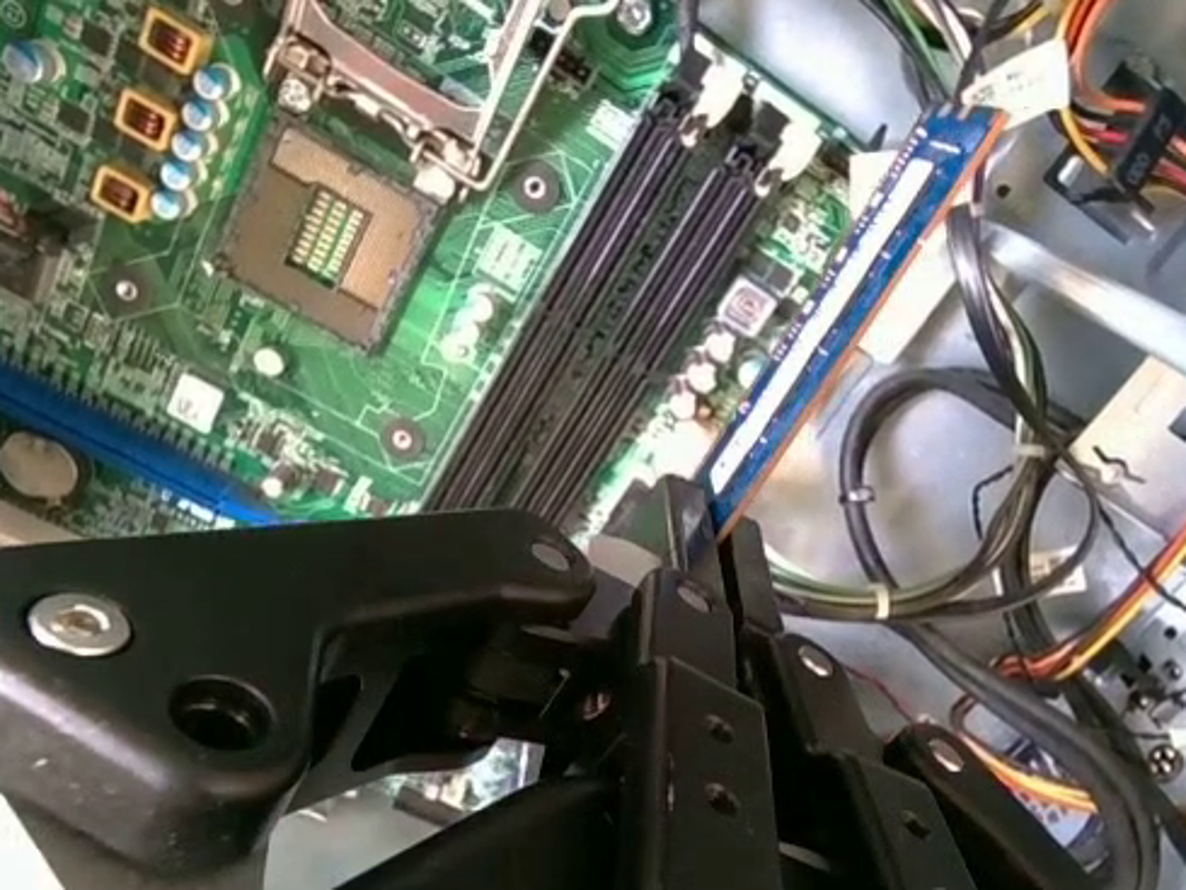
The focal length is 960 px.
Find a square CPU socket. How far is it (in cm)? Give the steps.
Pixel: (330, 238)
Opposite edges: (242, 191), (408, 280)
Apparent span = √((408 - 242)² + (280 - 191)²) = 188 px
True span ≈ 4.3 cm
Depth = focal length × true span / apparent span = 960 × 4.3 / 188 = 22.0 cm
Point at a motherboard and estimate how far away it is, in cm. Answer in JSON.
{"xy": [233, 262], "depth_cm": 23.4}
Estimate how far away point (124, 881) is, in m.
0.065
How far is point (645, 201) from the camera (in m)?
0.226
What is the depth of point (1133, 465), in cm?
22.0
